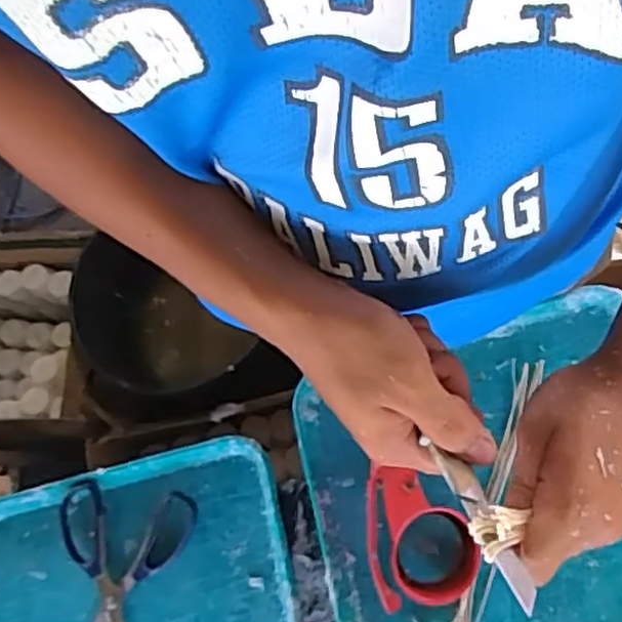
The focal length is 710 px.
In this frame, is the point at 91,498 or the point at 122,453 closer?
the point at 91,498

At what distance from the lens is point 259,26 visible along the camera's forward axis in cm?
28.6

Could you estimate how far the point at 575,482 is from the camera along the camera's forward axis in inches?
13.62

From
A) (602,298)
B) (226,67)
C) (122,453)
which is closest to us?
(226,67)

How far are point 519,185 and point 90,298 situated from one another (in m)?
1.01

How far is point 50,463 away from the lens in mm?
1362

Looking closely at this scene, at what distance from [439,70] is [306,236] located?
14.9cm

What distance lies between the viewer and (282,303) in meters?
0.37

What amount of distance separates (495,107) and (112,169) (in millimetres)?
212

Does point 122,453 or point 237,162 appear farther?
point 122,453

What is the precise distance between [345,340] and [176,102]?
13.7cm

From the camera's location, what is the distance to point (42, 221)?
1.59m

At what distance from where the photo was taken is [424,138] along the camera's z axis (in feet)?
1.01

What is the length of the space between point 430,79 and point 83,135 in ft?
0.69

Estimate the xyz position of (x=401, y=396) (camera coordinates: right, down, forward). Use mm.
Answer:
(47, 41, 355)

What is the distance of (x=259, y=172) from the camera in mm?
377

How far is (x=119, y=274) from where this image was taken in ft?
4.39

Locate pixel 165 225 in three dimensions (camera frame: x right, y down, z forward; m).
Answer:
(-0.073, -0.047, 0.393)

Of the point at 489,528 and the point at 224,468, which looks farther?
the point at 224,468

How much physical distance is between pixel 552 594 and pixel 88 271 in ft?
2.98

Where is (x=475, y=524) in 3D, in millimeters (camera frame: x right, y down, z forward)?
(83, 105, 351)

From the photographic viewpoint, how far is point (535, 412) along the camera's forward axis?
37.5 cm

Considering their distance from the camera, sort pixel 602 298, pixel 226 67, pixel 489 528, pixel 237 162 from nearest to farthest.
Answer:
pixel 226 67
pixel 489 528
pixel 237 162
pixel 602 298
